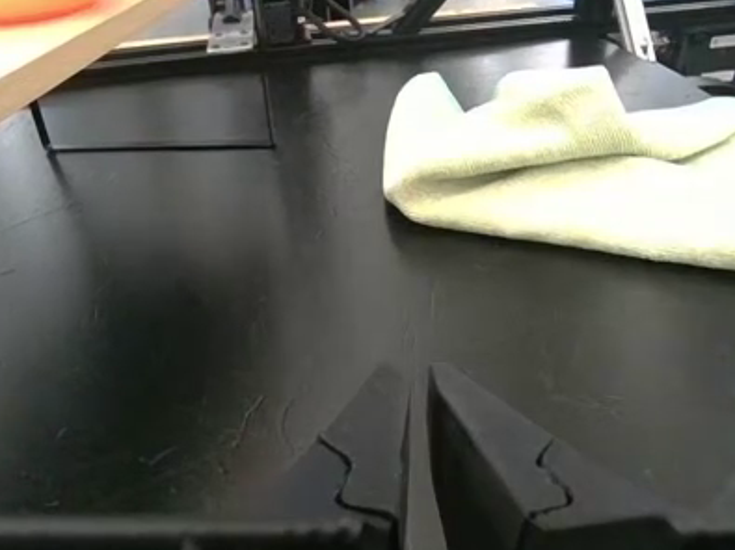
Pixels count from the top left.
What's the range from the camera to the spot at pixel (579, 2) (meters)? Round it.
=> 0.70 meters
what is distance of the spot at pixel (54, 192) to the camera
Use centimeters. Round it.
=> 45 centimeters
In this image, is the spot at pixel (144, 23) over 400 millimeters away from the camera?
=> No
